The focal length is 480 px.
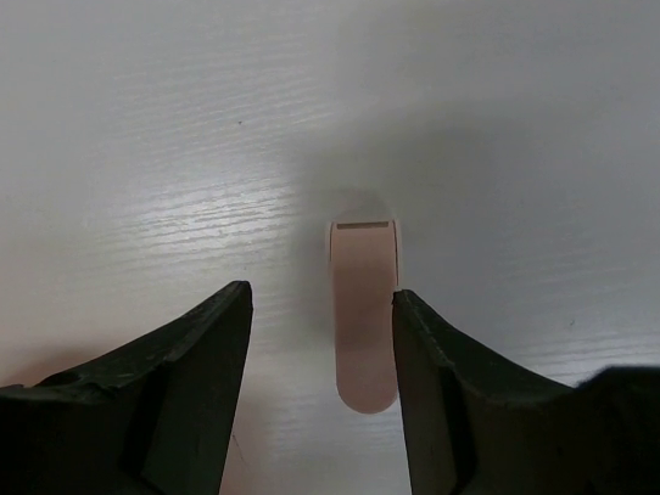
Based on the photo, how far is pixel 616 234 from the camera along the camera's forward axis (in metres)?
0.183

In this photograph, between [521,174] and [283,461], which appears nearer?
[521,174]

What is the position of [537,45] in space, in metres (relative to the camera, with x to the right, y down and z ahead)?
(0.076, -0.074, 0.171)

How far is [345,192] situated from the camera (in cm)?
18.9

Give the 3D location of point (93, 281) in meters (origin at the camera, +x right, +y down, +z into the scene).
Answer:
(-0.102, 0.015, 0.206)

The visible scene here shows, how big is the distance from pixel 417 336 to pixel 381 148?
0.330 feet

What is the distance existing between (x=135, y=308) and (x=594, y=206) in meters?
0.192

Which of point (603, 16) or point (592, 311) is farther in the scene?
point (592, 311)

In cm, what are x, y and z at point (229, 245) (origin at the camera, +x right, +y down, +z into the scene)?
(-4.1, -0.1, 19.8)

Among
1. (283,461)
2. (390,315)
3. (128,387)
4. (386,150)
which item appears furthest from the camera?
(283,461)

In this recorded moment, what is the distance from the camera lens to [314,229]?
0.193 meters

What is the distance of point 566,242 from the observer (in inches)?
7.28

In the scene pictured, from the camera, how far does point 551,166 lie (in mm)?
180

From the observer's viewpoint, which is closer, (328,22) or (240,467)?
(328,22)

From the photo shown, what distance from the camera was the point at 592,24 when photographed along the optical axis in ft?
0.552

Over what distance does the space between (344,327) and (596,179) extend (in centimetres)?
11.1

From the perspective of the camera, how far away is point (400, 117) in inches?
7.13

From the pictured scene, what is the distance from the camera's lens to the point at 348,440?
21.1 centimetres

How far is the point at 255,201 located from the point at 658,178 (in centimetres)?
15.5

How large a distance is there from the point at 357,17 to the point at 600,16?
3.45 inches

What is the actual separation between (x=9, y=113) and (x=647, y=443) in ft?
0.764

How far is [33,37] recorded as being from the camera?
0.614 feet

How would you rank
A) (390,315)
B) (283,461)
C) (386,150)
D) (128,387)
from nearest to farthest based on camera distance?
(128,387)
(390,315)
(386,150)
(283,461)
